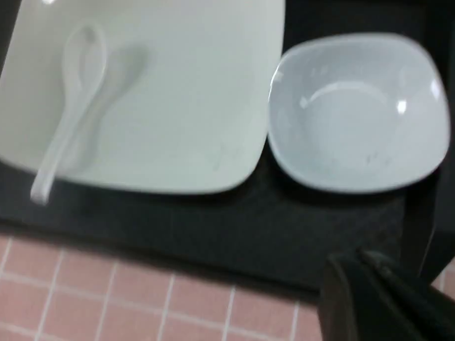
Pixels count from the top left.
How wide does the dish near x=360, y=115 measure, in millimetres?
Close to 127 mm.
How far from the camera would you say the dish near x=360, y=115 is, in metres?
Looks like 0.363 m.
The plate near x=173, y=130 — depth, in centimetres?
Looks like 38.2 cm.
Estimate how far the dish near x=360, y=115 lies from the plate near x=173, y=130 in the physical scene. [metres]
Straight line: 0.153 m.
